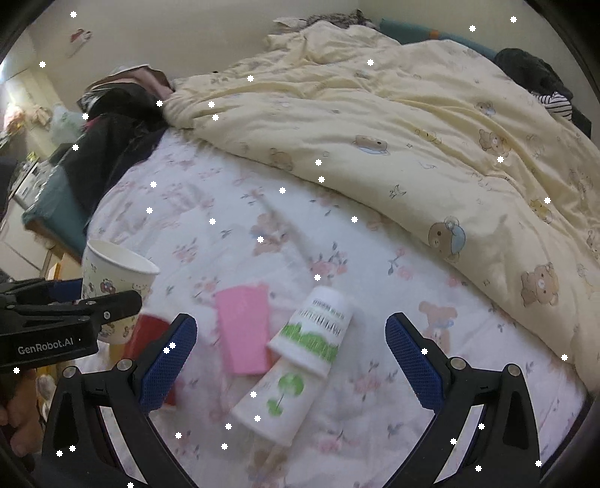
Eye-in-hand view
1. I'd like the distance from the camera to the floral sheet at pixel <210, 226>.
around 38.3 cm
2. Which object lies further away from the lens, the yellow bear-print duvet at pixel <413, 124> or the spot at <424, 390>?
the yellow bear-print duvet at pixel <413, 124>
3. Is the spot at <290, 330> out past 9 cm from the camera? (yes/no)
yes
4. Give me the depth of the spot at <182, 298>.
around 31.8 cm
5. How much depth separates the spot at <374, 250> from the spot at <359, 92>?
around 14.4 cm
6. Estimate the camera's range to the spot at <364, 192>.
around 28.8 cm
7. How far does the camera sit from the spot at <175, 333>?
around 9.0 cm
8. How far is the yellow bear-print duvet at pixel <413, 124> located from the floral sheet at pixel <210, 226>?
around 40.3 cm
